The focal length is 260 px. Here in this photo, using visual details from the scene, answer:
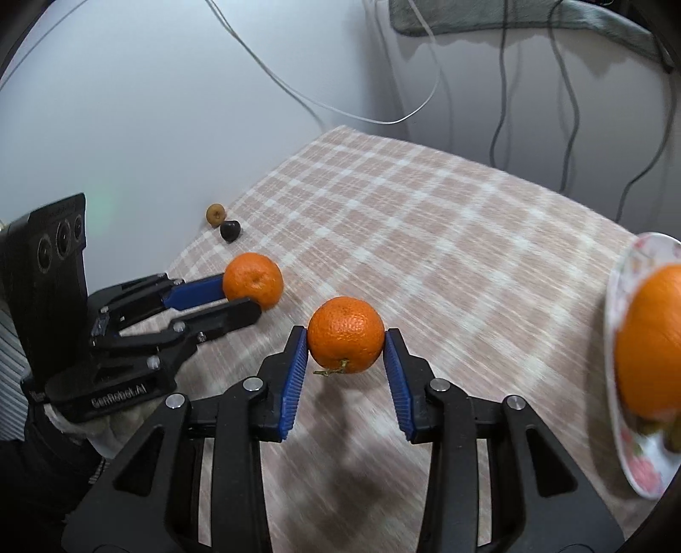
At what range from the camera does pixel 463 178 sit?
0.695 feet

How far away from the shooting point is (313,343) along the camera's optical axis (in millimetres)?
114

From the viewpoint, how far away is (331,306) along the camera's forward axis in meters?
0.120

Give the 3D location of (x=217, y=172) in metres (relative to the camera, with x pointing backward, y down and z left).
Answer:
(-0.298, -0.126, 0.164)

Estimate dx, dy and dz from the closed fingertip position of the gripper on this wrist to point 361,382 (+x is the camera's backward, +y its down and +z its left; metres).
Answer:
(-0.015, 0.030, -0.010)

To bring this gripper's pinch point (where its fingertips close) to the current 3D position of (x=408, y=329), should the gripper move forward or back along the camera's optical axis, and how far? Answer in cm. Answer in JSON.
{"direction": "forward", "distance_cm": 2.6}

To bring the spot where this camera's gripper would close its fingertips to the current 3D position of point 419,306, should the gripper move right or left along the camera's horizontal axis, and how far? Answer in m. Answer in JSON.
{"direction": "right", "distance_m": 0.048}

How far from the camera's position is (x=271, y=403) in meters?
0.072

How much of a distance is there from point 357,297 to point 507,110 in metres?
0.370

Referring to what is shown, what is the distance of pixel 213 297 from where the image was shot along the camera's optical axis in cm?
16.7

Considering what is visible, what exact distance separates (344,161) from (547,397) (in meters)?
0.301

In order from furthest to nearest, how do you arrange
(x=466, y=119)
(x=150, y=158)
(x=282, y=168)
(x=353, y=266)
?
(x=466, y=119), (x=282, y=168), (x=150, y=158), (x=353, y=266)

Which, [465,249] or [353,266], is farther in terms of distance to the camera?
[353,266]

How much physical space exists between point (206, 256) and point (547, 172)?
0.503 m

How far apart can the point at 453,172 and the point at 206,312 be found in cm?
23.3

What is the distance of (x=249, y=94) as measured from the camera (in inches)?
10.62

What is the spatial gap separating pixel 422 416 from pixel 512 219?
0.172 meters

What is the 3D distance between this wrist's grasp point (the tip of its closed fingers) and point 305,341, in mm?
24

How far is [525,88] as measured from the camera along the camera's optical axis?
0.766ft

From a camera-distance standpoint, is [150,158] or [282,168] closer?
[150,158]

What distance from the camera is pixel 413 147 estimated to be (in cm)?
26.6

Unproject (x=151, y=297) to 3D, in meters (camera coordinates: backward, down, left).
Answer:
(-0.147, 0.019, 0.134)

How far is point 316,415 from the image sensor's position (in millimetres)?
137

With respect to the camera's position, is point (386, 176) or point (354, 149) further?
point (354, 149)

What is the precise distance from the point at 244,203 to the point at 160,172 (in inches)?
4.77

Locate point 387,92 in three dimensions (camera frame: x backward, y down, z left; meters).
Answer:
(-0.409, -0.334, -0.085)

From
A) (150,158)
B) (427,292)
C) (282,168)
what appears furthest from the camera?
(282,168)
